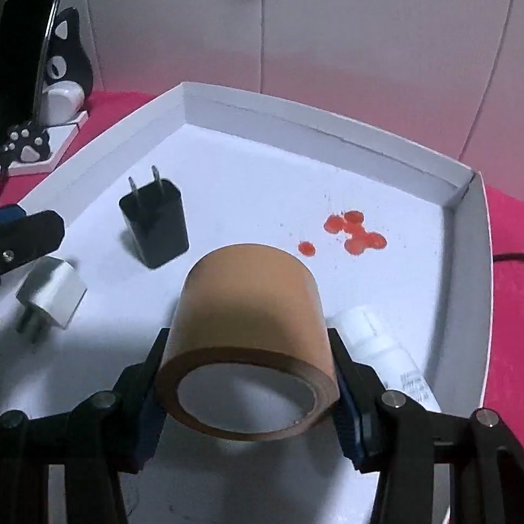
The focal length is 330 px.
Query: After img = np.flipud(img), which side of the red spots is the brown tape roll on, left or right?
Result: left
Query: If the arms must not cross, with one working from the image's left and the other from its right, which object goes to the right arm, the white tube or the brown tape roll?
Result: the white tube
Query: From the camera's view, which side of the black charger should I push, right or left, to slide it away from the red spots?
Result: right
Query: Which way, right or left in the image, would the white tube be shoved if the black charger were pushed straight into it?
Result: right
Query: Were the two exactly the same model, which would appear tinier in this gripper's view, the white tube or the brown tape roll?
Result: the white tube
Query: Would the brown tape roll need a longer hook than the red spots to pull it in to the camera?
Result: no
